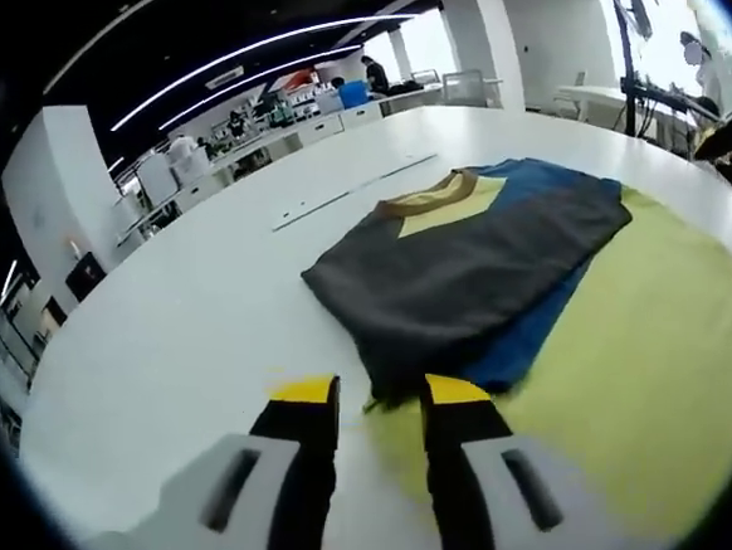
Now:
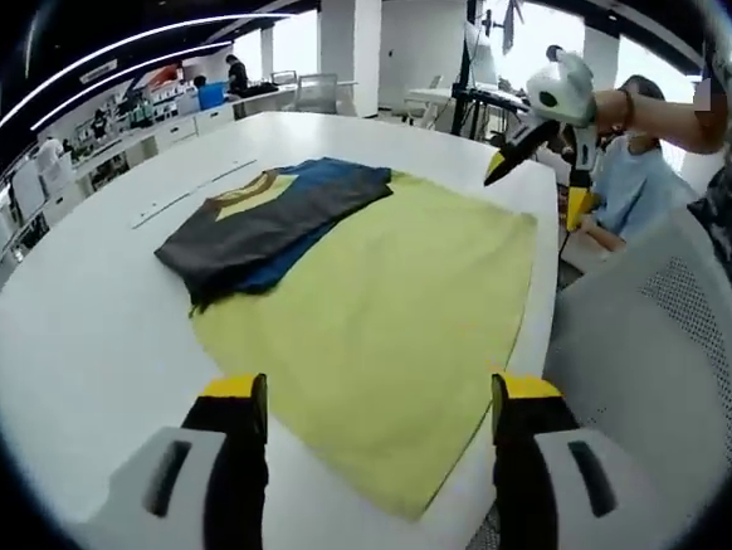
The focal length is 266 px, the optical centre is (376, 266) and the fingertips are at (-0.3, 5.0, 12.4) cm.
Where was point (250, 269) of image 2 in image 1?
[486, 342]
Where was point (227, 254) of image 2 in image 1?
[434, 306]
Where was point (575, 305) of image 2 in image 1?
out of view
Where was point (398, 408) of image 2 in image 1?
out of view
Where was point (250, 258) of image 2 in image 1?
[483, 323]
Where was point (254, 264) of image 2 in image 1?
[491, 334]
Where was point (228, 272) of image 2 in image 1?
[452, 350]
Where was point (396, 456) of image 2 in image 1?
out of view
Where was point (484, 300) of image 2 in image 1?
out of view
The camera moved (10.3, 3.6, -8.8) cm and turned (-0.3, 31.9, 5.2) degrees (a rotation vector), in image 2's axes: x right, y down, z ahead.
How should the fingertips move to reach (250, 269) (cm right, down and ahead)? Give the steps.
In image 1: (486, 342)
Lens distortion: too large to triangulate
Estimated depth ≈ 23.7 cm
Right of the camera ≈ -12.2 cm
Down from the camera ≈ 0.3 cm
Offset = (right, down, depth) - fingertips = (-12.2, 0.3, 23.7) - (-0.3, 5.0, 12.4) = (-11.9, -4.7, 11.3) cm
Between the fingers? no
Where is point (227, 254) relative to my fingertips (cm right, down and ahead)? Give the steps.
In image 1: (434, 306)
Lens distortion: too large to triangulate
Estimated depth ≈ 24.6 cm
Right of the camera ≈ -15.6 cm
Down from the camera ≈ -1.2 cm
Offset = (right, down, depth) - fingertips = (-15.6, -1.2, 24.6) - (-0.3, 5.0, 12.4) = (-15.3, -6.2, 12.2) cm
Between the fingers? no
